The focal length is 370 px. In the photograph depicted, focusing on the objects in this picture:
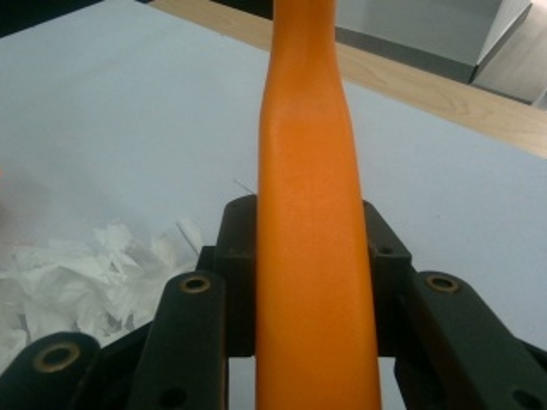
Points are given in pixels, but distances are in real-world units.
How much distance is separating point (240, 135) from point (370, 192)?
109mm

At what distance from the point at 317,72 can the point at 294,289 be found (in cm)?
5.7

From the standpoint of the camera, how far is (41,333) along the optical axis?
6.23 inches

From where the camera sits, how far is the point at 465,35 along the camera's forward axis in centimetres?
142.4

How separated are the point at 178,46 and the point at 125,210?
22.7 cm

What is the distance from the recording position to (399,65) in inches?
15.65

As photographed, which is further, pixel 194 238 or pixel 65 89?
pixel 65 89

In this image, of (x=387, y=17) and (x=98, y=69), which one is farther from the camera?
(x=387, y=17)

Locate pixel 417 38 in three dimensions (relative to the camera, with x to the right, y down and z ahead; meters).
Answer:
(0.587, -0.679, 1.521)

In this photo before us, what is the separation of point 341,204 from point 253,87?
10.91 inches

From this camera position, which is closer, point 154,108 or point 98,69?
point 154,108

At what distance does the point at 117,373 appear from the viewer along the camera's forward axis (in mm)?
64

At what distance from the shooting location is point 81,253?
0.212m

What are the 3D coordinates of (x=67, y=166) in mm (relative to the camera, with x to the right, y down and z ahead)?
(-152, -28, 268)

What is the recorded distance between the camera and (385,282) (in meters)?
0.079

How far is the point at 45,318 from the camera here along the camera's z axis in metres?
0.160

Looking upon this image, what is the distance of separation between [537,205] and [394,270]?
21.4 cm

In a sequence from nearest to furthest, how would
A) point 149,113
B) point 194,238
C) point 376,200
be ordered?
point 194,238
point 376,200
point 149,113

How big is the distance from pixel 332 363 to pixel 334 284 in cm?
1.4

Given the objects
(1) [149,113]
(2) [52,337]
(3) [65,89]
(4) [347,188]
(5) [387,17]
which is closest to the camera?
(2) [52,337]

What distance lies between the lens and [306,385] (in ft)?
0.212

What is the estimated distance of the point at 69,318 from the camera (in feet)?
0.555

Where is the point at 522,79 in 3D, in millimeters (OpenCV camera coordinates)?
(989, -500, 1495)
